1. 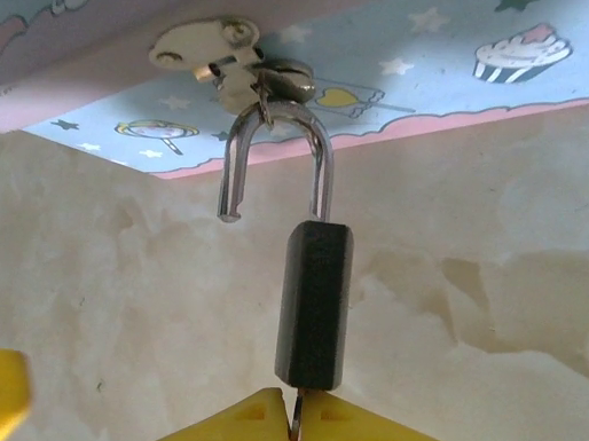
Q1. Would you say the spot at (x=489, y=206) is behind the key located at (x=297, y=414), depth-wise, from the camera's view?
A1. yes

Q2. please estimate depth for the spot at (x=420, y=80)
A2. about 0.100 meters

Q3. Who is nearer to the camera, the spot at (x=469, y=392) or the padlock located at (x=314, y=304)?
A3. the padlock located at (x=314, y=304)

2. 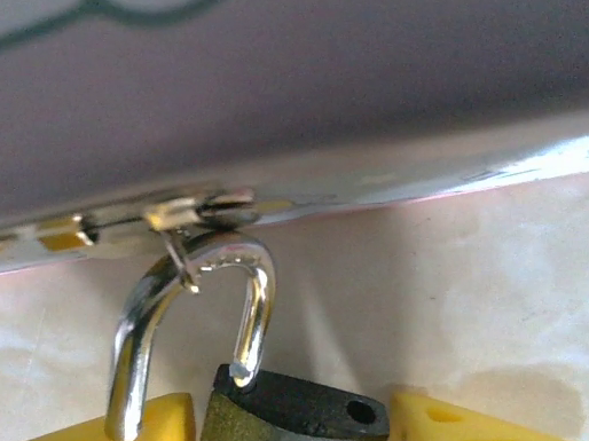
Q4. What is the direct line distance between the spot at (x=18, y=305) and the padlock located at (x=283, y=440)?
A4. about 0.070 meters

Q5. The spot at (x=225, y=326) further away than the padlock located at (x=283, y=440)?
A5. yes

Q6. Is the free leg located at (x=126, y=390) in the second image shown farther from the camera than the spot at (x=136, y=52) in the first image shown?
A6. no

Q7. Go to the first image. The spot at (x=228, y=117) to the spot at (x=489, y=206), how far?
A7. about 0.070 meters

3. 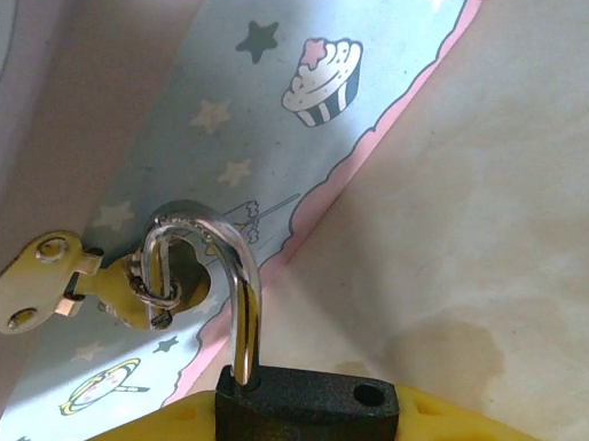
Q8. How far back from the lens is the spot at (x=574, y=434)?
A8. about 0.079 meters

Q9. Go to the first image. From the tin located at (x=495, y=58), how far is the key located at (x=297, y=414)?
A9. about 0.079 meters

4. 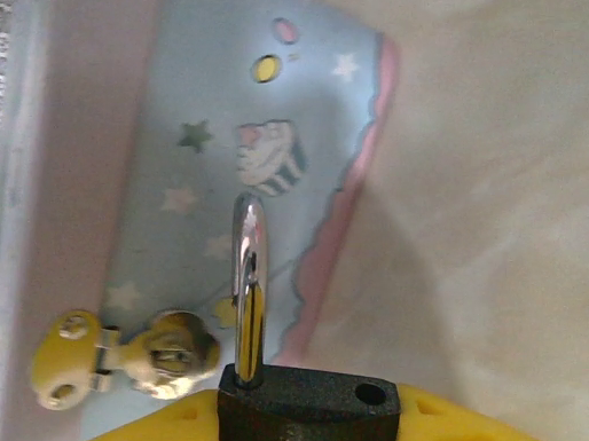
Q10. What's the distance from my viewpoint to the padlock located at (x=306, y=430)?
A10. about 0.076 meters

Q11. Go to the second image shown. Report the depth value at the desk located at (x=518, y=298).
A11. about 0.092 meters

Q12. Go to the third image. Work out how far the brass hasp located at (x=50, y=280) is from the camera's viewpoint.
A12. about 0.072 meters

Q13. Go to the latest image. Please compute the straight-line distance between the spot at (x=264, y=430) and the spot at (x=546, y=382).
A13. about 0.050 meters

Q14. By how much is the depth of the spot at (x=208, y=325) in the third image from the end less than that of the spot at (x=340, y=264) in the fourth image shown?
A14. 0.024 meters

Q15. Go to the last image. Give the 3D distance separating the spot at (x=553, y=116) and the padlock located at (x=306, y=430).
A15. about 0.070 meters

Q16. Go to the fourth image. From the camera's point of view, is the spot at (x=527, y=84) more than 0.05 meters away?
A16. yes

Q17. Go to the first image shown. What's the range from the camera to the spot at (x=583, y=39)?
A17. about 0.084 meters

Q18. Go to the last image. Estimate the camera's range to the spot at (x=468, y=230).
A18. about 0.092 meters

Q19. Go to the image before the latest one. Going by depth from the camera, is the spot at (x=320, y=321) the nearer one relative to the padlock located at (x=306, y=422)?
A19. no

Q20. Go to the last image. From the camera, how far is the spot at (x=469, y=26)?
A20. about 0.098 meters

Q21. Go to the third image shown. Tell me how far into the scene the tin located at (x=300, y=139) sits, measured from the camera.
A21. about 0.089 meters

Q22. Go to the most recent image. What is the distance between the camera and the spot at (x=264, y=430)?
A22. about 0.077 meters

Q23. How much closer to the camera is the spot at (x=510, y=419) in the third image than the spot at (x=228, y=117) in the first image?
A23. 0.034 meters

